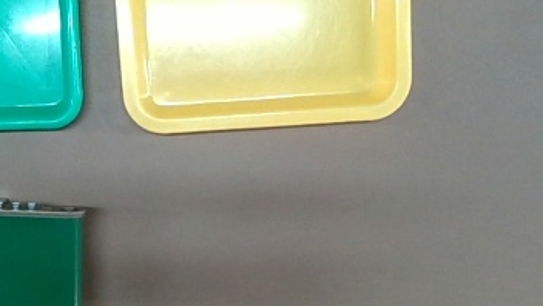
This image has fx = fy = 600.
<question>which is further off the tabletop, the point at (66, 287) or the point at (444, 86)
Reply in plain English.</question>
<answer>It's the point at (66, 287).</answer>
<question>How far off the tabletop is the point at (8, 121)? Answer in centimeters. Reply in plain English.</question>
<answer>Its height is 1.9cm.</answer>
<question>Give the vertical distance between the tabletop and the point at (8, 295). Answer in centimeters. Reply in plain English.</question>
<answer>It's 6.6cm up.</answer>
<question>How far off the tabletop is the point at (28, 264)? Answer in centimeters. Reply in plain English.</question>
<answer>Its height is 6.5cm.</answer>
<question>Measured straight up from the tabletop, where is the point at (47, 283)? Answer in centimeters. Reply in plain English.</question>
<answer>Its height is 6.4cm.</answer>
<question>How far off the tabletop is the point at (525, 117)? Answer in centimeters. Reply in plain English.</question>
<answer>Its height is 0.0cm.</answer>
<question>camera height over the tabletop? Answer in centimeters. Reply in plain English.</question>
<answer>It's 57.6cm up.</answer>
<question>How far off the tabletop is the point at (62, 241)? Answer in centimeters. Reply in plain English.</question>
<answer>Its height is 6.3cm.</answer>
